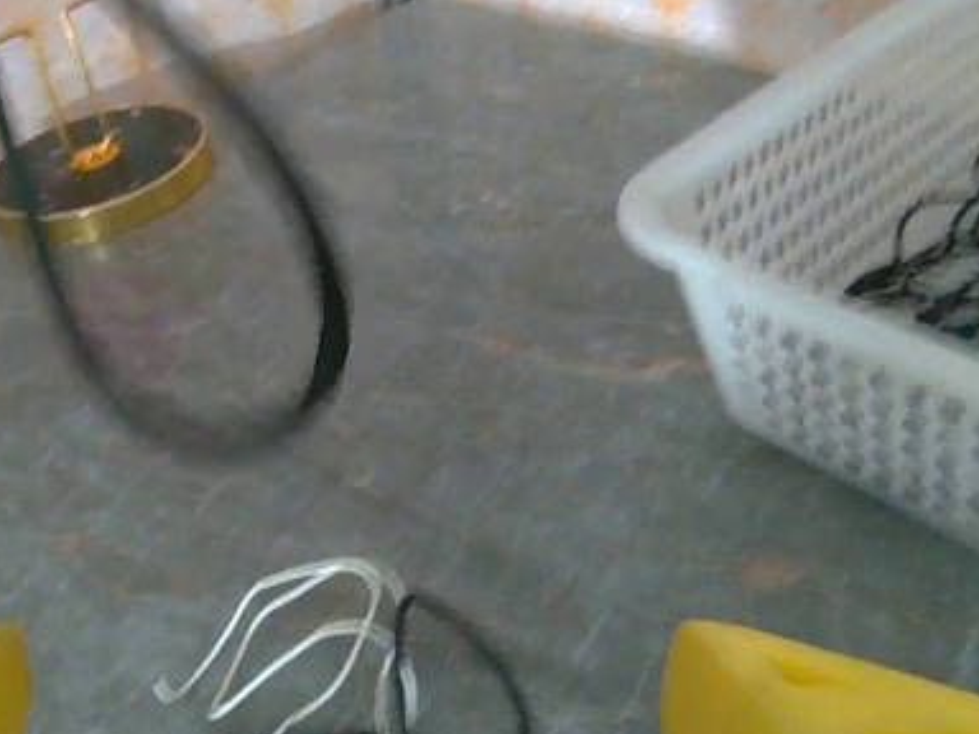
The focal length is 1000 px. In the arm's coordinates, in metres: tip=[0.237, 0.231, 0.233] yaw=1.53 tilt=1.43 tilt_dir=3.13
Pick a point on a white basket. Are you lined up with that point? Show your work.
White basket: at (778, 202)
Going straight down, the gripper lands: below the image
Gap right in the image ≈ 0.151 m
Gap up in the image ≈ 0.297 m
Image right, in the arm's axes = (cos(yaw), sin(yaw)) = (cos(1.53), sin(1.53)) = (0.041, 0.999)
Image up, in the arm's axes = (-sin(yaw), cos(yaw)) = (-0.999, 0.041)
Move = gap right × image right + gap up × image up = 0.151 × (0.041, 0.999) + 0.297 × (-0.999, 0.041) = (-0.291, 0.163) m
Target = tip + move = (0.237, 0.231) + (-0.291, 0.163) = (-0.054, 0.394) m
Length of the move = √((-0.291)² + 0.163²) = 0.334 m
Lined up (within 0.02 m)? 0.334 ≥ 0.02, so no
